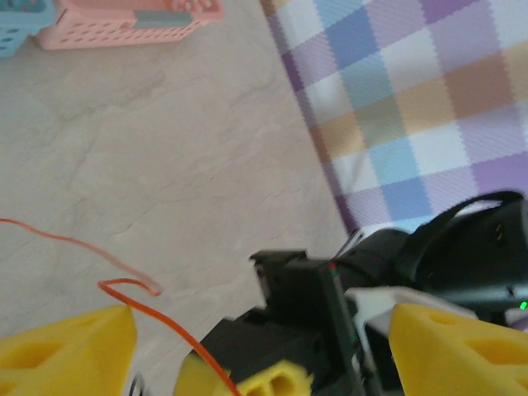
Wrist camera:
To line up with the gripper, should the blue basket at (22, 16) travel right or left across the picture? right
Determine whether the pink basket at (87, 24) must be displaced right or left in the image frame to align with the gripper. right
